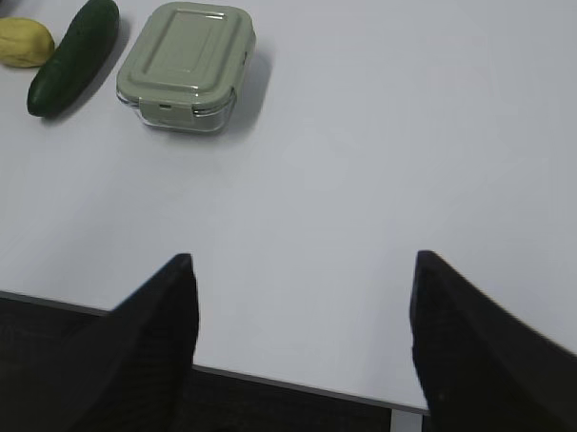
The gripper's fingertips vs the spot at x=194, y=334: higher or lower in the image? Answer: Higher.
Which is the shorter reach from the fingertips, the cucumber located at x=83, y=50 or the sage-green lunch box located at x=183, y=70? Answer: The sage-green lunch box.
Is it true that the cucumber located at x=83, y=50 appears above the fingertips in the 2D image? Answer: Yes.
